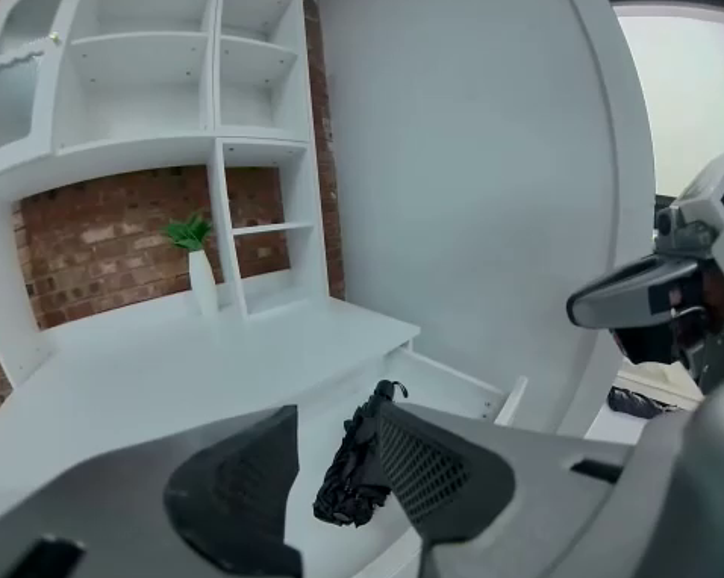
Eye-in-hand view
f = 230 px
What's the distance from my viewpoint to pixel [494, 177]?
Around 60.2 cm
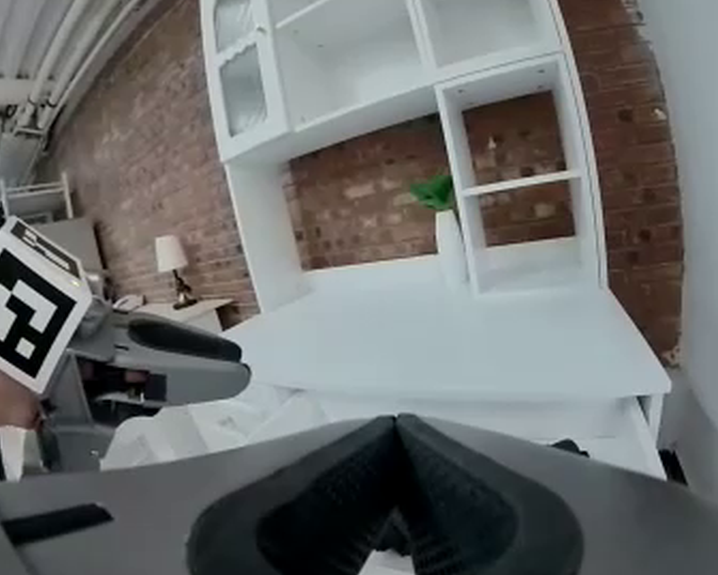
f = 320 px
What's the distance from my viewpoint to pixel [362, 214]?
Around 115.8 cm
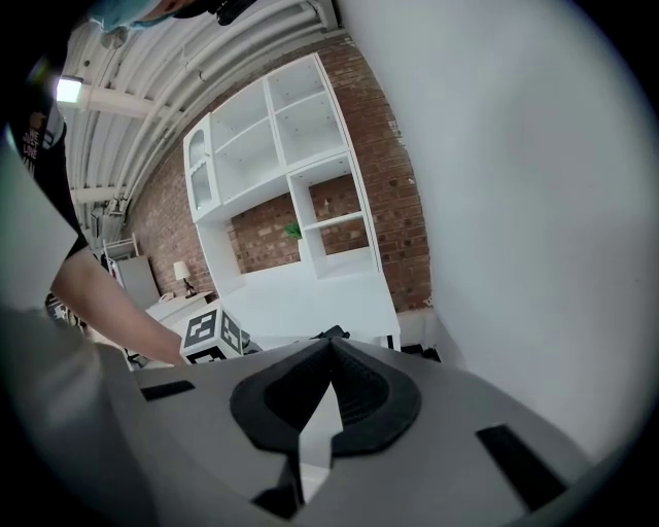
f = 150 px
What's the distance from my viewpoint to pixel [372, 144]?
Around 77.0 cm
